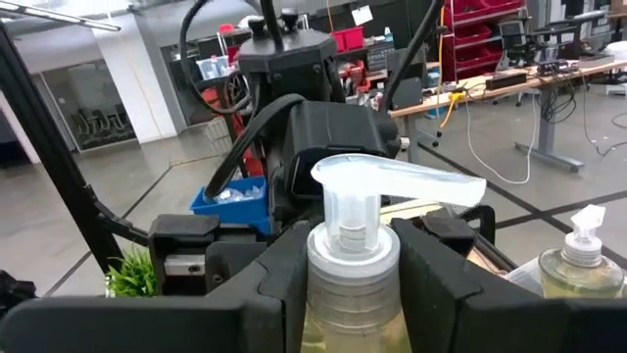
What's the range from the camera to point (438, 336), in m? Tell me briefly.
I'd say 0.07 meters.
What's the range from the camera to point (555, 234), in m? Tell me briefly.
I'd say 1.88 meters.
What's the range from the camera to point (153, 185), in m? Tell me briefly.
I'd say 4.01 meters.
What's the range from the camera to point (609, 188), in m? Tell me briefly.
I'd say 2.18 meters.
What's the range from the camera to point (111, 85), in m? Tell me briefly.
I'd say 5.44 meters.
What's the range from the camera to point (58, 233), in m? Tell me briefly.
I'd say 3.38 meters.
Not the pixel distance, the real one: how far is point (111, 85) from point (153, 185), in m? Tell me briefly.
The distance is about 2.68 meters.
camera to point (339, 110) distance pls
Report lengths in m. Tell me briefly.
0.16 meters.
